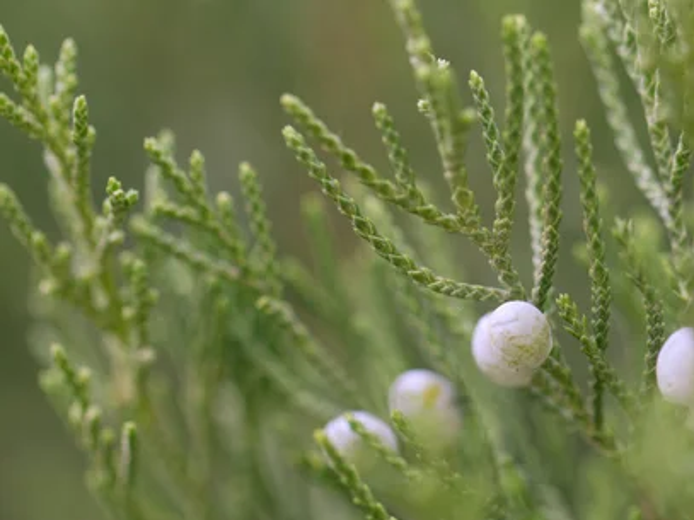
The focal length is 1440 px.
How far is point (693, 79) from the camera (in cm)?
11.1
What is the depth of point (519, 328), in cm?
12.0
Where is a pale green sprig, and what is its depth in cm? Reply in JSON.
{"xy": [544, 169], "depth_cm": 12.4}
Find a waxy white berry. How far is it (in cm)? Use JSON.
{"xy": [512, 343], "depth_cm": 12.1}
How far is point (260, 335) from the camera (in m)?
0.161
